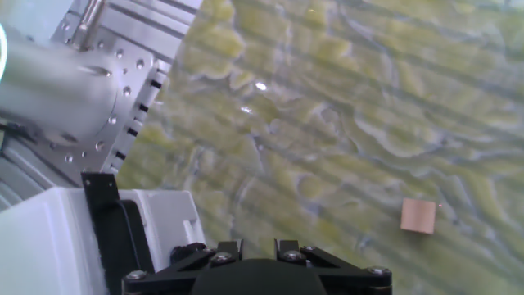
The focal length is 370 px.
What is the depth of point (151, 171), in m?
0.529
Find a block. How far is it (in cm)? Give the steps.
Pixel: (419, 210)
Endpoints: (416, 231), (420, 200)
Size in pixels = sqrt((420 - 416)^2 + (231 - 200)^2) = 31 px
Physical size ≈ 3.0 cm
Depth = focal length * physical size / size in pixels = 370 * 3.0 / 31 = 35.8 cm
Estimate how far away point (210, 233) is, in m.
0.480
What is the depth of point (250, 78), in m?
0.487
